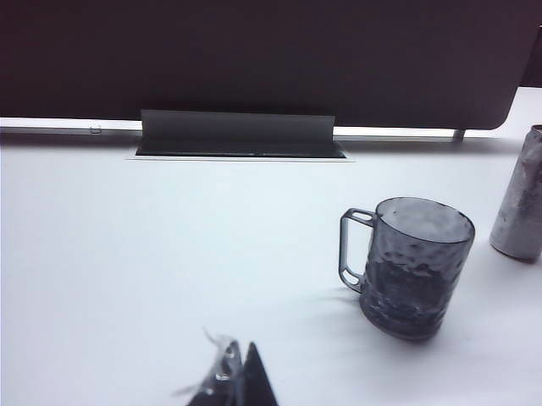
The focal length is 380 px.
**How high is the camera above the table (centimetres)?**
roughly 24.2 centimetres

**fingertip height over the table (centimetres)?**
roughly 16.4 centimetres

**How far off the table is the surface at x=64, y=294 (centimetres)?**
roughly 0.0 centimetres

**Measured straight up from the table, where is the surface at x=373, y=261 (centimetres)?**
roughly 5.8 centimetres

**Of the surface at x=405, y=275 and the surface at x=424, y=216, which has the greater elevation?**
the surface at x=424, y=216

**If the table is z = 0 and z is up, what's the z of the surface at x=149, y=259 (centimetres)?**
roughly 0.0 centimetres

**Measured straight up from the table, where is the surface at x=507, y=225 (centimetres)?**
roughly 3.6 centimetres

